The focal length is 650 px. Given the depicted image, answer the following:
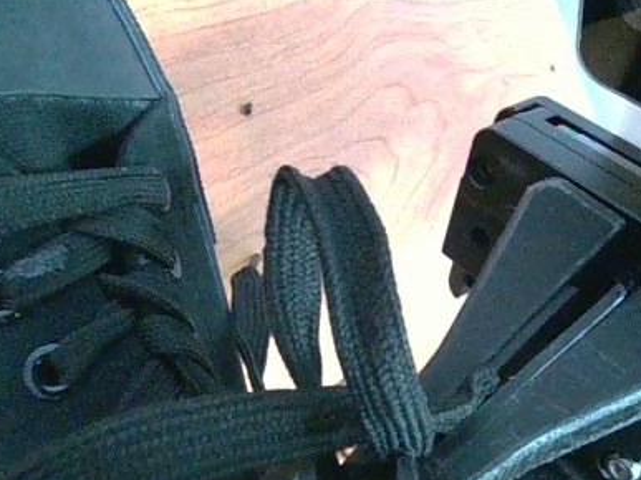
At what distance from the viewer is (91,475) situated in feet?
0.273

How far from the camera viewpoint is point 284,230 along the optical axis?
10.5 centimetres

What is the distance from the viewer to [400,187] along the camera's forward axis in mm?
306

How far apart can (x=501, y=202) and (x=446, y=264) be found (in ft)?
0.595

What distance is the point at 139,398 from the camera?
0.124 meters

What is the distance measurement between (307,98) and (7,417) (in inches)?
7.20

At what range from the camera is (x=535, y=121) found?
14.4 cm

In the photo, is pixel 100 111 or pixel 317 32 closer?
pixel 100 111

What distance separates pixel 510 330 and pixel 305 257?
1.51 inches

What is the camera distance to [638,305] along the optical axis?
4.24 inches

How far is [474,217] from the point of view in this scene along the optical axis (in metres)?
0.156

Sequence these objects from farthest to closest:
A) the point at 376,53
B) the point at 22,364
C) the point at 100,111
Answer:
the point at 376,53, the point at 100,111, the point at 22,364

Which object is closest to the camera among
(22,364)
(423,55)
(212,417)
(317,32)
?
(212,417)

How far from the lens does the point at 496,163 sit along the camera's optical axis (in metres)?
0.143

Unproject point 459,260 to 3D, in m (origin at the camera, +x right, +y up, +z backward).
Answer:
(0.037, -0.006, -0.170)

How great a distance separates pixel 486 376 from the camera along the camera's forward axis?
108 mm

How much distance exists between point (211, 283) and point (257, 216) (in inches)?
2.93

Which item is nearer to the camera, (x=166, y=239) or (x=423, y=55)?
(x=166, y=239)

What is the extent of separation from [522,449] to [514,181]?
64 mm

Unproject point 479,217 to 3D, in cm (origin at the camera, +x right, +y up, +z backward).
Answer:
(3.8, 0.5, -15.5)

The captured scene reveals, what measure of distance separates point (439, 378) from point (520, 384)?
1.3 cm

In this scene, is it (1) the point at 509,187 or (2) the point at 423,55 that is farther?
(2) the point at 423,55

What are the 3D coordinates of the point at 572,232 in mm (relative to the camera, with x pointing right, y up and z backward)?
(47, 1, -119)
